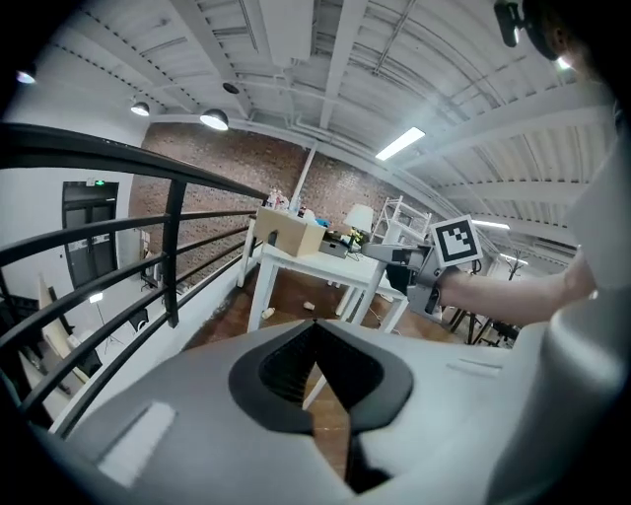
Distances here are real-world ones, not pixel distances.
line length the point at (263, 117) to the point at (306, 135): 1.26 metres
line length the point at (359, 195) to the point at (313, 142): 1.68 metres
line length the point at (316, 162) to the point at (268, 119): 1.68 metres
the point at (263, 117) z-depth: 2.89 metres
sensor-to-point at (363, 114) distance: 2.09 metres
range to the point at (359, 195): 3.47 metres
